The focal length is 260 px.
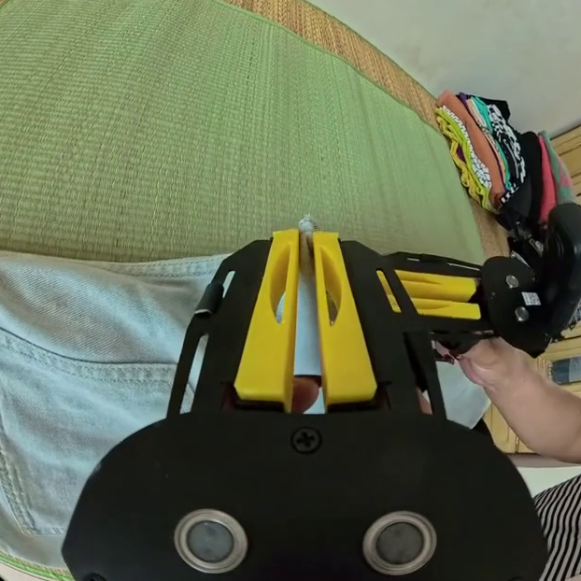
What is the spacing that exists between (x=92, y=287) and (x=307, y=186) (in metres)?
0.307

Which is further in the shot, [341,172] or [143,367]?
[341,172]

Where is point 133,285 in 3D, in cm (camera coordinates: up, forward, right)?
(0.0, 18.4, -12.2)

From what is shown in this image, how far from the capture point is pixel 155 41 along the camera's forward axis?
0.242m

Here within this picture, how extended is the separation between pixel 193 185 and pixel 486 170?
3.006 feet

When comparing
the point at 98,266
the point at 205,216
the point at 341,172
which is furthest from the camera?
the point at 341,172

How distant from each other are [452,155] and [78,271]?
3.399ft

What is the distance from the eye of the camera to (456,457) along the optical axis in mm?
47

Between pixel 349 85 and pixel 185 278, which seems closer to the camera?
pixel 185 278

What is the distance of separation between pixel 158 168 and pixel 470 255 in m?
0.787

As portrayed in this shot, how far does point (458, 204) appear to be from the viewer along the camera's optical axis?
670 mm

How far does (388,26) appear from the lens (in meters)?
0.511

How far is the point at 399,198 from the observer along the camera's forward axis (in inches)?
19.25

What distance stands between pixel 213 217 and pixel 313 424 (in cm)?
27.2

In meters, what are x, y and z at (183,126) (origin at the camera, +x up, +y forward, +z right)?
(0.198, 0.270, -0.138)

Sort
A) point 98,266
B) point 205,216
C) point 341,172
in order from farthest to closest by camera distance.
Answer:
point 341,172
point 205,216
point 98,266

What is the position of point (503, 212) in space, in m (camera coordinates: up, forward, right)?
(0.230, 0.670, 0.715)

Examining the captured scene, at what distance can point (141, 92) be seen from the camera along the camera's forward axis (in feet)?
0.783

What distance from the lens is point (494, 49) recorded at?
1.602ft

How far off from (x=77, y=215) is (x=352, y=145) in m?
0.450

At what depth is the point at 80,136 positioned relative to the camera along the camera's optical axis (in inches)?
8.03

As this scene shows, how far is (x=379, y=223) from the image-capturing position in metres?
0.437
